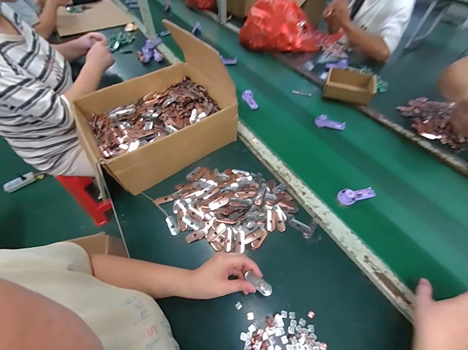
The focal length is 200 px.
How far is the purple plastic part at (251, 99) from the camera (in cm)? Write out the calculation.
Edge pixels: (245, 90), (254, 110)
Real size ≈ 8.1 cm
Apparent size = √((254 - 245)² + (110 - 90)²) = 22 px
Distance = focal length · real size / apparent size = 200 · 8.1 / 22 = 73.6 cm
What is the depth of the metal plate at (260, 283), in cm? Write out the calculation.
Edge pixels: (245, 272), (271, 294)
Real size ≈ 5.8 cm
Apparent size = √((271 - 245)² + (294 - 272)²) = 34 px
Distance = focal length · real size / apparent size = 200 · 5.8 / 34 = 34.1 cm
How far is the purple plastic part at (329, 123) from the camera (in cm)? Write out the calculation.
Edge pixels: (314, 120), (345, 124)
Real size ≈ 10.6 cm
Apparent size = √((345 - 314)² + (124 - 120)²) = 31 px
Distance = focal length · real size / apparent size = 200 · 10.6 / 31 = 68.4 cm
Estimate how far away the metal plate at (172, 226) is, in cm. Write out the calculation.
Edge pixels: (169, 215), (176, 235)
Real size ≈ 4.9 cm
Apparent size = √((176 - 169)² + (235 - 215)²) = 21 px
Distance = focal length · real size / apparent size = 200 · 4.9 / 21 = 46.7 cm
